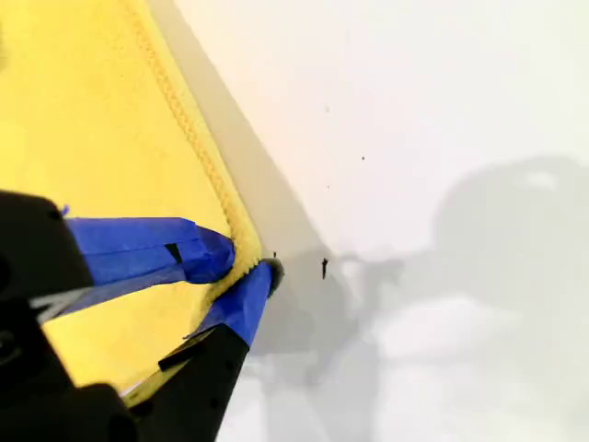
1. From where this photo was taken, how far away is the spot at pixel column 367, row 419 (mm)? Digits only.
181
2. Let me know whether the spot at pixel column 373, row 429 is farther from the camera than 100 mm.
yes
